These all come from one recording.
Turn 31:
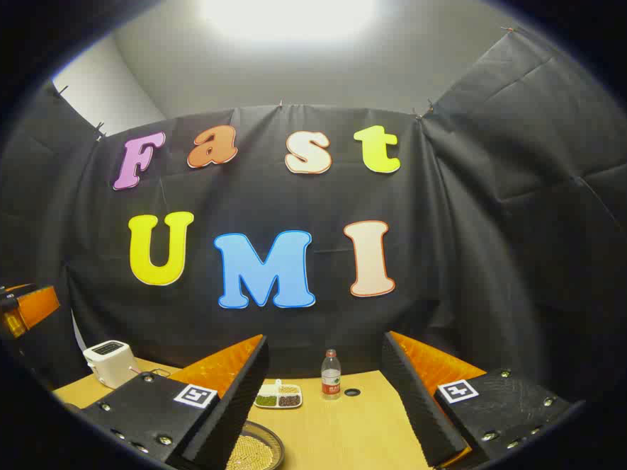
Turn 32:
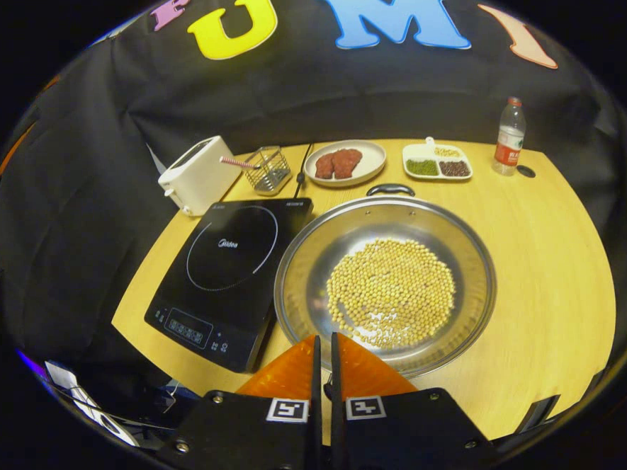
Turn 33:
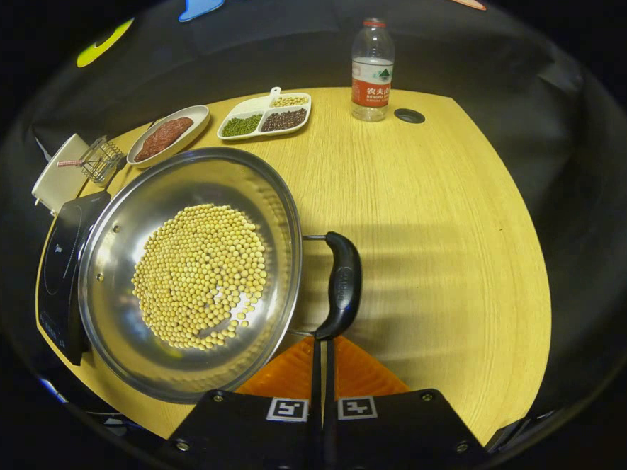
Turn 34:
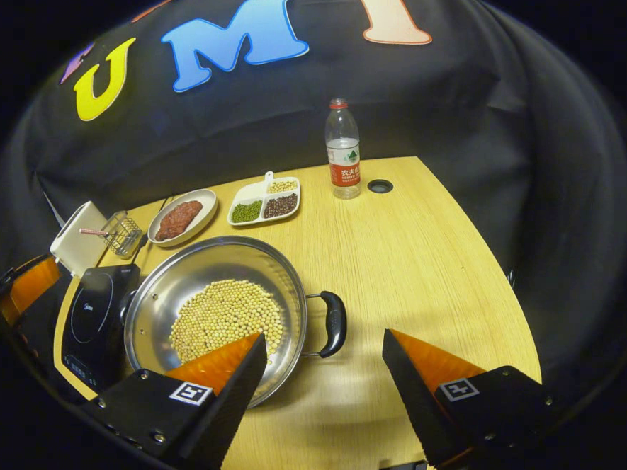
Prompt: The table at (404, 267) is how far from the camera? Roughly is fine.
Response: 301 millimetres

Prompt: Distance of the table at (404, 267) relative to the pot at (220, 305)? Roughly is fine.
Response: 273 millimetres

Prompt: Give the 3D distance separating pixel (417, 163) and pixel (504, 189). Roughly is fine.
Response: 276 millimetres

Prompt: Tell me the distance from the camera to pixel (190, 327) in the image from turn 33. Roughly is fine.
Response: 186 millimetres

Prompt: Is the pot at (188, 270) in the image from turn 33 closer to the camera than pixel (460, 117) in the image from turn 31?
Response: yes

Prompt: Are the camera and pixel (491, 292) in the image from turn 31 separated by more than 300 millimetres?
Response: yes

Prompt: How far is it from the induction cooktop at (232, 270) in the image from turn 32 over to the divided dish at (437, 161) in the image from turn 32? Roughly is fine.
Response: 507 millimetres

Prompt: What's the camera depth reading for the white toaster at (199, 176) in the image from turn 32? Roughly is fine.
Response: 499 millimetres

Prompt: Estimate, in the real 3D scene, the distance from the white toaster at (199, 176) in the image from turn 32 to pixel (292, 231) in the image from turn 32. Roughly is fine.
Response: 328 millimetres

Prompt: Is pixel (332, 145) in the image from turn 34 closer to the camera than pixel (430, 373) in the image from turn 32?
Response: no

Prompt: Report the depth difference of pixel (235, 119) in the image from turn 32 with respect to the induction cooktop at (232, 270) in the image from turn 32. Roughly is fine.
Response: 299 millimetres

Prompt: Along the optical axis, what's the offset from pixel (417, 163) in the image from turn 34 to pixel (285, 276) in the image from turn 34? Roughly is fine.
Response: -253 millimetres

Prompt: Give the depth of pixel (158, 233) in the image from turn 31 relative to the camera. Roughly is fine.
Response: 755 millimetres

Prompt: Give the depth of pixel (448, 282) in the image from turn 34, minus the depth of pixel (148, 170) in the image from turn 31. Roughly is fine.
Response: -527 millimetres

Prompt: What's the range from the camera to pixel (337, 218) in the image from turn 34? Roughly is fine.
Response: 409 millimetres

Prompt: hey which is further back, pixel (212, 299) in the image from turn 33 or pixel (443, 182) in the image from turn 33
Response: pixel (443, 182) in the image from turn 33

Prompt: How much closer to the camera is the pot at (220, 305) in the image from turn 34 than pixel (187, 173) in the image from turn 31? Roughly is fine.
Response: 518 millimetres

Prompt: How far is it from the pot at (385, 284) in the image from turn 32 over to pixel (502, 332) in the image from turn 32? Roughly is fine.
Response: 195 millimetres

